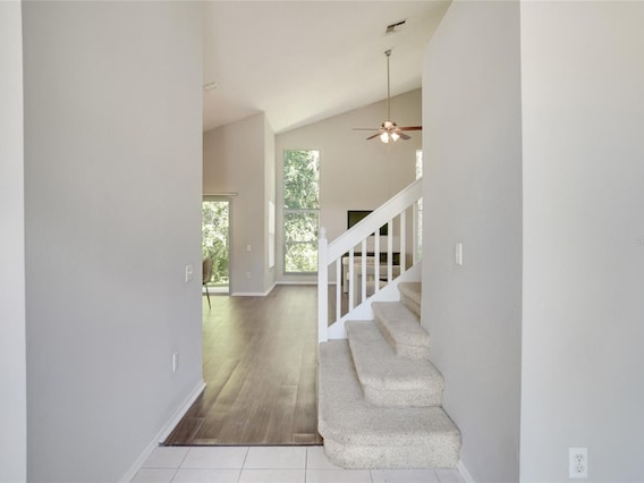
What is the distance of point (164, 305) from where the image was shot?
218cm

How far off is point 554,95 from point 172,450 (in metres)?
2.58

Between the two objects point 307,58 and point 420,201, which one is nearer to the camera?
point 420,201

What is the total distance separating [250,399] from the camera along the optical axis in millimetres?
2619

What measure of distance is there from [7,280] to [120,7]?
4.55ft

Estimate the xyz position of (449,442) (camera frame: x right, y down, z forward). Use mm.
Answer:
(692, 1094, 1922)

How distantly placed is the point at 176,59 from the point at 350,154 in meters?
6.73

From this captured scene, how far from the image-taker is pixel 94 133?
1503mm

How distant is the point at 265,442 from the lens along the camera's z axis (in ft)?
6.88

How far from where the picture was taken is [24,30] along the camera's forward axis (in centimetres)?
113

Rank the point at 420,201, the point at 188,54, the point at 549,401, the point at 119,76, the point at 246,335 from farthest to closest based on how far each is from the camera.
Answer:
the point at 246,335
the point at 420,201
the point at 188,54
the point at 119,76
the point at 549,401

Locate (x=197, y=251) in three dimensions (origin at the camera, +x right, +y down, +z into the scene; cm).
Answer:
(-99, 8, 277)

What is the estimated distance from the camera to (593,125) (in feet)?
4.46

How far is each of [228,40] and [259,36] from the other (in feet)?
1.21

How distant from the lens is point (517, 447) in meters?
1.39

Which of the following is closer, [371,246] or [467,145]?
[467,145]

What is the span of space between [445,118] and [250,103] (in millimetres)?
5047

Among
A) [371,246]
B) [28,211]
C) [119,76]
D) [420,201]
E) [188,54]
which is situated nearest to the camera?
[28,211]

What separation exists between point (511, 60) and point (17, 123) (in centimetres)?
182

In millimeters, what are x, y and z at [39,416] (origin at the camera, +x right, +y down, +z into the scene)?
(-979, 605, 1188)

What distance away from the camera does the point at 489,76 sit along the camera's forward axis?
1.63 m

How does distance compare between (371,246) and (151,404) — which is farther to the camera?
(371,246)

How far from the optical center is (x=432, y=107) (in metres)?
2.48
